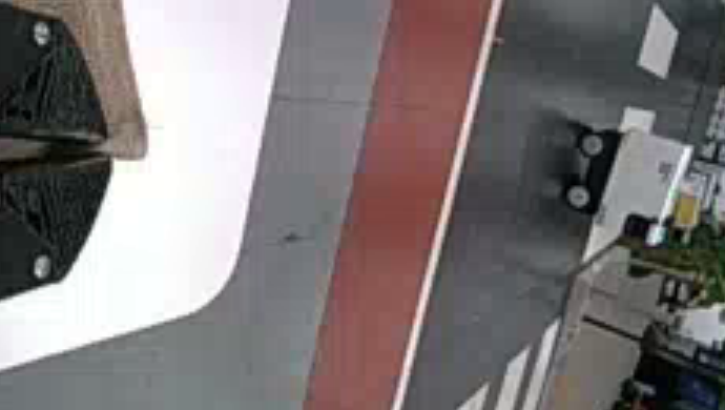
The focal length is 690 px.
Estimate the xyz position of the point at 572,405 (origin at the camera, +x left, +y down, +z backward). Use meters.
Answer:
(-2.382, 2.267, -8.102)

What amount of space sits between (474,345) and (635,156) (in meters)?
1.740

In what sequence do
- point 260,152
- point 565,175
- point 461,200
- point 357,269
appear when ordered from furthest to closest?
point 565,175 → point 461,200 → point 357,269 → point 260,152

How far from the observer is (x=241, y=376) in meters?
2.028

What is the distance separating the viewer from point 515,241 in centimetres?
425.0

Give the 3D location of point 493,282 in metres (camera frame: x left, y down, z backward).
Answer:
(-0.761, 0.444, -4.092)

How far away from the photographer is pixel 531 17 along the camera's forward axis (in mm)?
3304

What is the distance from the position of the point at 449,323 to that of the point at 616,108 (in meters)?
3.130

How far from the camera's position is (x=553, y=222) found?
5.015 meters

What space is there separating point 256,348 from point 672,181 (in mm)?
3507

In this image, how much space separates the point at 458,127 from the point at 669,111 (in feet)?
22.390

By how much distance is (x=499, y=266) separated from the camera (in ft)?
13.528

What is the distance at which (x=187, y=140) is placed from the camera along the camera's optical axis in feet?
1.292

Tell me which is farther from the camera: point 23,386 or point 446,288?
point 446,288

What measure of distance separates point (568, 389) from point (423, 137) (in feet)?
19.009

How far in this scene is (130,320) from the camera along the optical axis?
15.48 inches

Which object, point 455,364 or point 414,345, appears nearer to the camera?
point 414,345

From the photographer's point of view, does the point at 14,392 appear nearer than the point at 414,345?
Yes

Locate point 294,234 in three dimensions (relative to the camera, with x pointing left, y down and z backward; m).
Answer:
(0.202, 0.085, -2.038)

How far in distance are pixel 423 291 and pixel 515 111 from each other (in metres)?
1.068

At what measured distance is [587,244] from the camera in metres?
6.459

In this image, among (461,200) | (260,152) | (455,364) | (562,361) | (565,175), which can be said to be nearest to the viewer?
(260,152)

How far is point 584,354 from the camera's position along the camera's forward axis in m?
7.831
